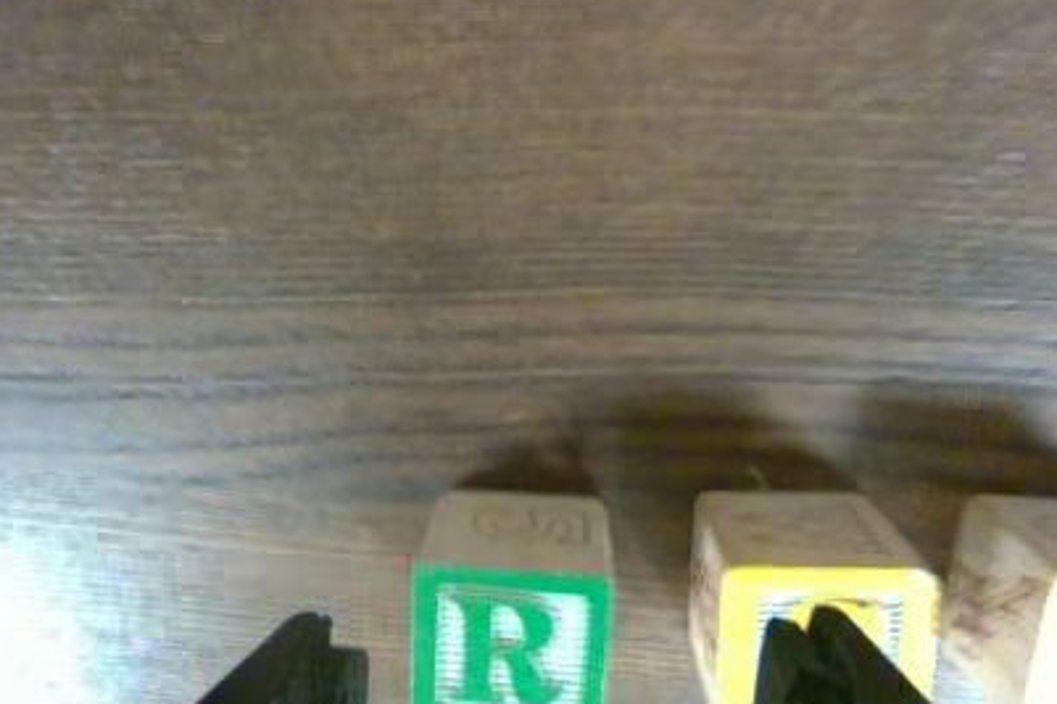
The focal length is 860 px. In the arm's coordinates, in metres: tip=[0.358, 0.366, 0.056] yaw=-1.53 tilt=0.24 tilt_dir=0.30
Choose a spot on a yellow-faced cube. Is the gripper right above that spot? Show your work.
Yellow-faced cube: pixel (797, 549)
Going straight down, the gripper lands at: (527, 526)
Offset right in the image ~ 0.041 m
Offset up in the image ~ -0.002 m
Image right, in the arm's axes = (cos(yaw), sin(yaw)) = (cos(-1.53), sin(-1.53)) = (0.041, -0.999)
Image up, in the arm's axes = (-sin(yaw), cos(yaw)) = (0.999, 0.041)
Move = offset right * image right + offset up * image up = 0.041 * (0.041, -0.999) + (-0.002) * (0.999, 0.041) = (0.000, -0.041) m
Target = tip + move = (0.358, 0.366) + (0.000, -0.041) = (0.358, 0.325) m
Length of the move = sqrt(0.000**2 + (-0.041)**2) = 0.041 m
Lined up (within 0.02 m)? 0.041 >= 0.02, so no
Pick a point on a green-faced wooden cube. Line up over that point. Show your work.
Green-faced wooden cube: pixel (515, 555)
Going straight down, the gripper lands at: (527, 526)
Offset right in the image ~ -0.002 m
Offset up in the image ~ -0.003 m
Image right, in the arm's axes = (cos(yaw), sin(yaw)) = (cos(-1.53), sin(-1.53)) = (0.041, -0.999)
Image up, in the arm's axes = (-sin(yaw), cos(yaw)) = (0.999, 0.041)
Move = offset right * image right + offset up * image up = -0.002 * (0.041, -0.999) + (-0.003) * (0.999, 0.041) = (-0.003, 0.002) m
Target = tip + move = (0.358, 0.366) + (-0.003, 0.002) = (0.355, 0.368) m
Length of the move = sqrt((-0.003)**2 + 0.002**2) = 0.004 m
Lined up to begin with (within 0.02 m)? 0.004 < 0.02, so yes
